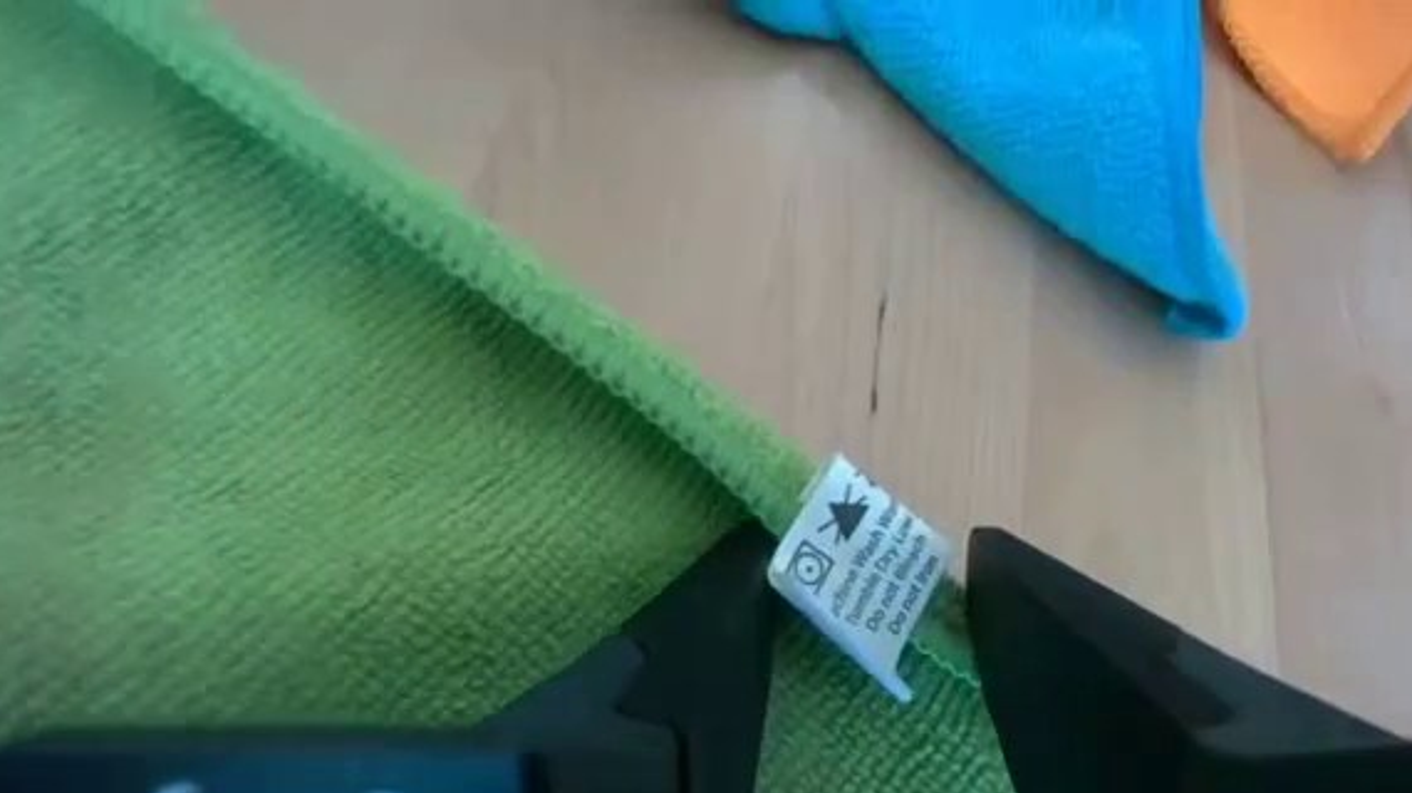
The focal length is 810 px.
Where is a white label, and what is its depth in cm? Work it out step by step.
Position in the image: (858, 558)
Edges: (823, 636), (921, 518)
Size in the image = sqrt((921 - 823)^2 + (636 - 518)^2) = 153 px
Real size ≈ 2.0 cm
Distance = focal length * real size / size in the image = 810 * 2.0 / 153 = 10.6 cm
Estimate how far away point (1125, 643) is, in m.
0.073
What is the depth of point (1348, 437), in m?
0.148
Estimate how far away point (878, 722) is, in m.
0.104
